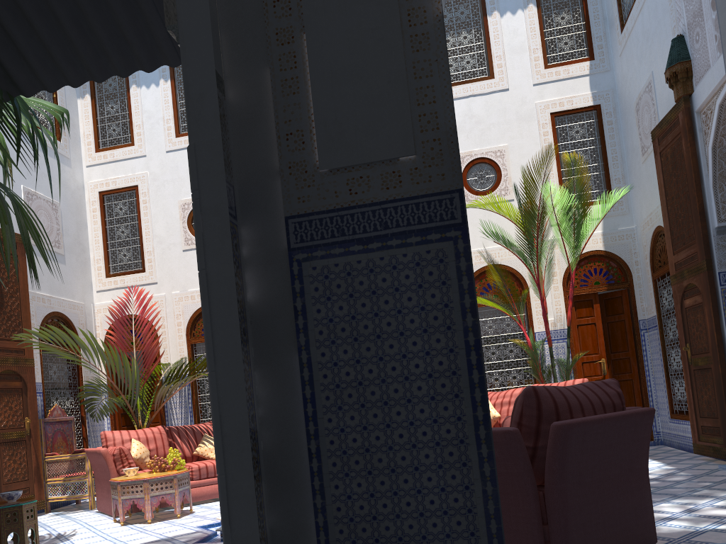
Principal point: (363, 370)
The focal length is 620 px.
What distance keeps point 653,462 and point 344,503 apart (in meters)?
3.81

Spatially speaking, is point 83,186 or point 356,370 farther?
point 83,186

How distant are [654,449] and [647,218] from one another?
206cm

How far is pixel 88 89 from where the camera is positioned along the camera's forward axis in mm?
6946

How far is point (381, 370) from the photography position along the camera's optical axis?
1603 millimetres

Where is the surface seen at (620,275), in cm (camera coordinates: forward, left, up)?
(594, -246, 91)

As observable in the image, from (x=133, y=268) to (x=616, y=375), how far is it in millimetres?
6919

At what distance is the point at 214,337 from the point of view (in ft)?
4.53

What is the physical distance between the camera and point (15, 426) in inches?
210

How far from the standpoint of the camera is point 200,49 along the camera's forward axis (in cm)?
141

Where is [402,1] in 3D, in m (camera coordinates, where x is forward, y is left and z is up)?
(1.63, -0.10, 0.97)

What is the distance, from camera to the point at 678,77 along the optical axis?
4.22 m

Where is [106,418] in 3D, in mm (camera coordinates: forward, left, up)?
(6760, 2790, -533)

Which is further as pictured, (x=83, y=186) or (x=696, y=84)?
(x=83, y=186)

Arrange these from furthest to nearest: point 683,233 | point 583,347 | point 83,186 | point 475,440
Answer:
point 83,186 > point 583,347 > point 683,233 > point 475,440

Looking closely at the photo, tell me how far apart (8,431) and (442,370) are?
4.89m

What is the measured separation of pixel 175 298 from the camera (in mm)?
6676

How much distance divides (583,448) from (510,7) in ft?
18.6

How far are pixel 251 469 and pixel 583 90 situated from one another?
603 centimetres

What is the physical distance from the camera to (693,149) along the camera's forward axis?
13.7ft

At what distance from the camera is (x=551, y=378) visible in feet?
19.6

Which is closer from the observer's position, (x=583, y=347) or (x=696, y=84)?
(x=696, y=84)

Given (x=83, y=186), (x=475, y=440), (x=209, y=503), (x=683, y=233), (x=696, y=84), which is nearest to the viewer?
(x=475, y=440)
